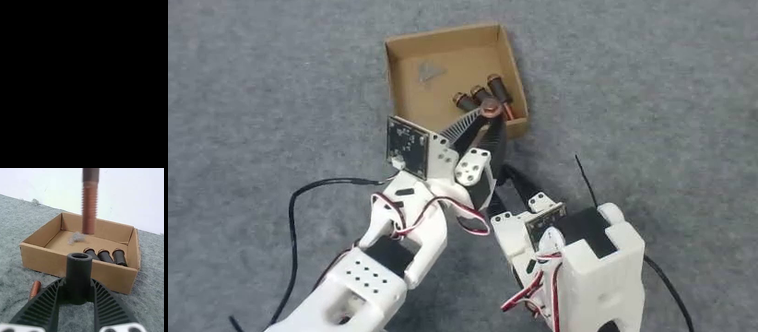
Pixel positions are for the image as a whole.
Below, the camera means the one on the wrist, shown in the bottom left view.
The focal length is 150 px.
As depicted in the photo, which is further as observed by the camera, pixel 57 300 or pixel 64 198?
pixel 64 198

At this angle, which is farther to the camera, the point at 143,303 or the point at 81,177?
the point at 81,177

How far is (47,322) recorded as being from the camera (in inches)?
3.11

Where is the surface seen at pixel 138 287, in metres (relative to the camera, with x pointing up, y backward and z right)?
(-0.053, -0.217, 0.080)

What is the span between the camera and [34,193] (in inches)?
20.79

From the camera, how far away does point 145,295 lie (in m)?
0.205

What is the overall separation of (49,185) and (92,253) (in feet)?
1.105

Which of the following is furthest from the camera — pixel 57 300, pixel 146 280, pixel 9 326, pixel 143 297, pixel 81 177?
pixel 81 177

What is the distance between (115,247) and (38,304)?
24.2cm

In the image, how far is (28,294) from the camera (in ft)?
0.628

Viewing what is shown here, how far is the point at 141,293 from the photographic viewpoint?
208 millimetres

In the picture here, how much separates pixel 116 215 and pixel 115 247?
0.152 metres

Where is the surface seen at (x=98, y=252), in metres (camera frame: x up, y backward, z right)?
(-0.005, -0.286, 0.030)

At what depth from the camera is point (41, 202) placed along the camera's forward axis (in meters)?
0.529

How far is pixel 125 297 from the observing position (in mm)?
198

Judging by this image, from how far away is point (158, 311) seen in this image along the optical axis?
184mm

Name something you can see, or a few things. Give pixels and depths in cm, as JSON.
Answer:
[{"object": "box", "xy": [42, 255], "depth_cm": 20.9}, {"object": "black sleeve", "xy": [79, 270], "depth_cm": 10.8}]

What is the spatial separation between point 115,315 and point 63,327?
0.097 meters
